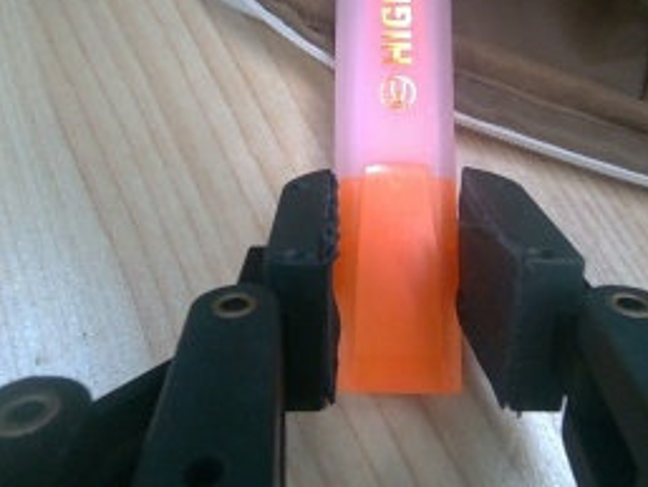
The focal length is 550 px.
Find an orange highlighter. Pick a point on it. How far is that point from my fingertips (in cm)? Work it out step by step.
Where the fingertips would meet: pixel (392, 215), depth ≈ 11.2 cm
Orange highlighter: pixel (397, 266), depth ≈ 8.4 cm
Forward = object depth - fingertip depth = 8.4 - 11.2 = -2.8 cm
Right of the fingertips ≈ -0.2 cm
Down from the fingertips ≈ 0.6 cm
Total distance = √(forward² + right² + down²) = √((-2.8)² + (-0.2)² + 0.6²) = 2.9 cm
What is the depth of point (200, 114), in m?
0.134
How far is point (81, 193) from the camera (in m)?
0.128
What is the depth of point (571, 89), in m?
0.122
